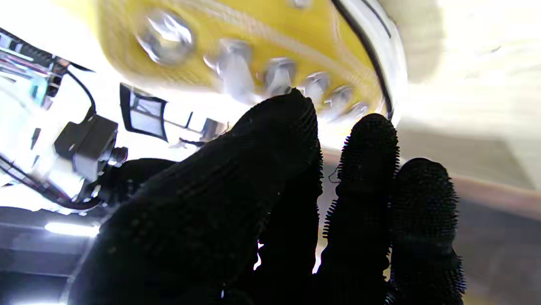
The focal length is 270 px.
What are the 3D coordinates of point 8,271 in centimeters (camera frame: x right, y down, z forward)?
(-288.2, 131.0, 292.7)

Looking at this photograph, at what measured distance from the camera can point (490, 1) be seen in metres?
0.10

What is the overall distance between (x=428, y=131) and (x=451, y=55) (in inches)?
5.97

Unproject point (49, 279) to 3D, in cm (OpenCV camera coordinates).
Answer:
(-247.7, 142.0, 298.9)

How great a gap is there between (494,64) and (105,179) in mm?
291

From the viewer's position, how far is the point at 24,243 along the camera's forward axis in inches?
119.40

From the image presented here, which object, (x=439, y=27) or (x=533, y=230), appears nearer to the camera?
(x=439, y=27)

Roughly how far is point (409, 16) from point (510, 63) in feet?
0.18

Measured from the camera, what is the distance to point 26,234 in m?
3.06

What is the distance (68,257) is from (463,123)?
397.8cm

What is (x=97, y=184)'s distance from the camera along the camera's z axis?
0.773ft

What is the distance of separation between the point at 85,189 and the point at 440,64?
0.948ft

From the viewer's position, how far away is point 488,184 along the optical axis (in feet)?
1.24

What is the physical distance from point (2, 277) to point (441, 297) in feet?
14.11

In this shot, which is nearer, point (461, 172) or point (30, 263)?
point (461, 172)

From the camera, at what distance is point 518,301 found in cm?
32.2

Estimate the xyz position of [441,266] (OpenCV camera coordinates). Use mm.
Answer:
(63, 42, 94)

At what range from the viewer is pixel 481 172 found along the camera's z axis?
1.099 feet

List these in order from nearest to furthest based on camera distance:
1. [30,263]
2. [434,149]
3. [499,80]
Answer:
[499,80], [434,149], [30,263]

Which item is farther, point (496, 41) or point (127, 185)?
point (127, 185)

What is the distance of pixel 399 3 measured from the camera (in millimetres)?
117

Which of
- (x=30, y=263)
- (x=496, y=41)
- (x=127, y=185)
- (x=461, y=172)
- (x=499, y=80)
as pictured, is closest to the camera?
(x=496, y=41)

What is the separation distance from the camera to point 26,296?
2.90 m
